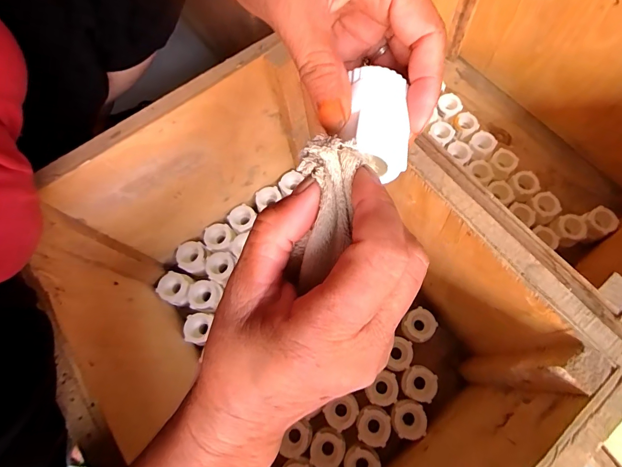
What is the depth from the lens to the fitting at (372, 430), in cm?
42.2
